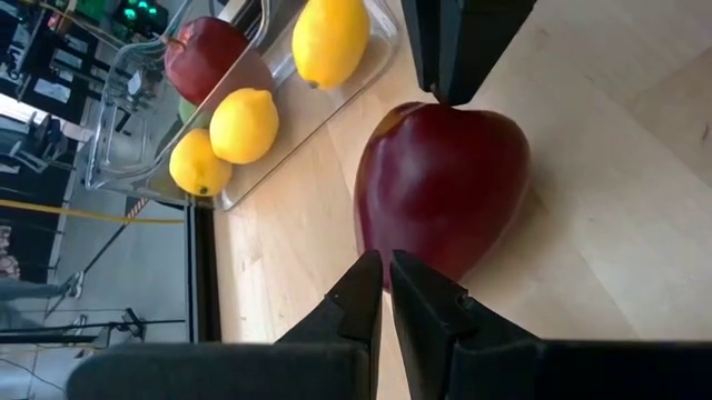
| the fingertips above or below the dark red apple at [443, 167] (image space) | below |
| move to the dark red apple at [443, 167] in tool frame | right 0.020 m, then up 0.023 m, then forward 0.030 m |
